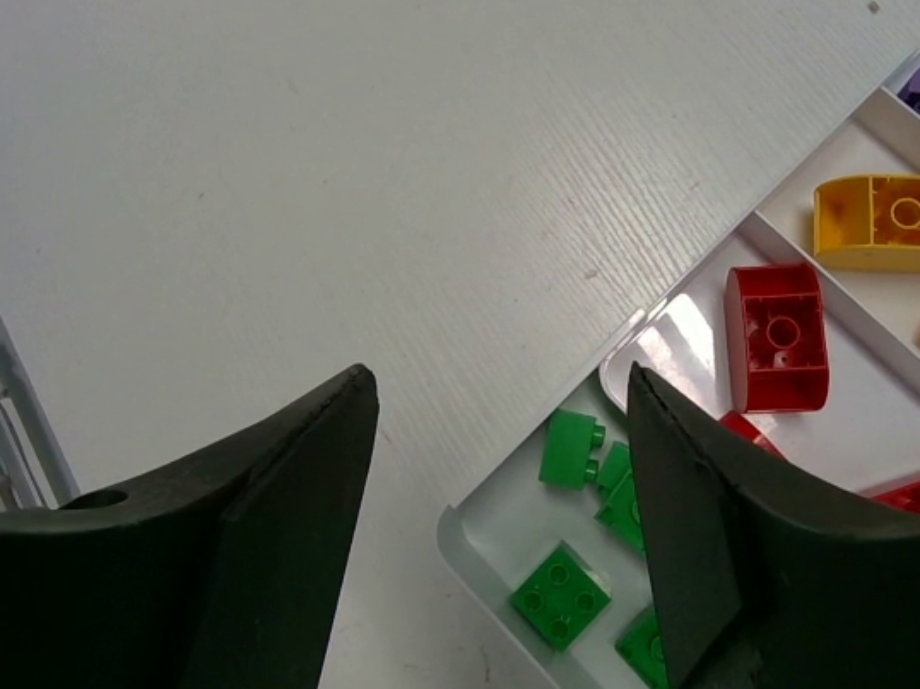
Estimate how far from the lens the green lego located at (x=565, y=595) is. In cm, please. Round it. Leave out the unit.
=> 29
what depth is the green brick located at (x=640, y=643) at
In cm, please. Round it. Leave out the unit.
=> 29
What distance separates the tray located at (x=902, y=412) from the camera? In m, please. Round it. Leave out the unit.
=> 0.30
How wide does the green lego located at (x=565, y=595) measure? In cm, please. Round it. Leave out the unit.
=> 3
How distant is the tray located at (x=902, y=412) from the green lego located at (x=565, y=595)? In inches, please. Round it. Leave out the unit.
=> 7
